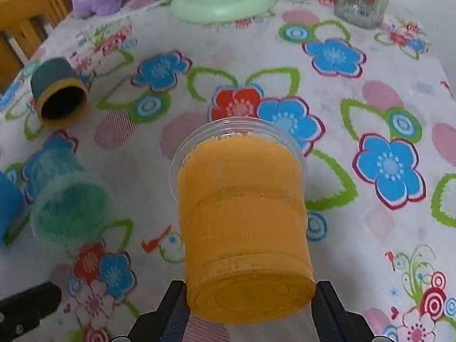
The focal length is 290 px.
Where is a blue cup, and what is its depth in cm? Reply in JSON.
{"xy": [3, 197], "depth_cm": 21.5}
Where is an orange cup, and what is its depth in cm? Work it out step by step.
Pixel: (238, 174)
Endpoints: (179, 225), (306, 215)
Size in pixels = sqrt((306 - 179)^2 + (225 - 215)^2) = 127 px
Physical size ≈ 5.3 cm
Distance = focal length * physical size / size in pixels = 290 * 5.3 / 127 = 12.1 cm
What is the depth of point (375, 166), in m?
0.26
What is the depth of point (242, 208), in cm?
10.7
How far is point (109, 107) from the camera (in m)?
0.30
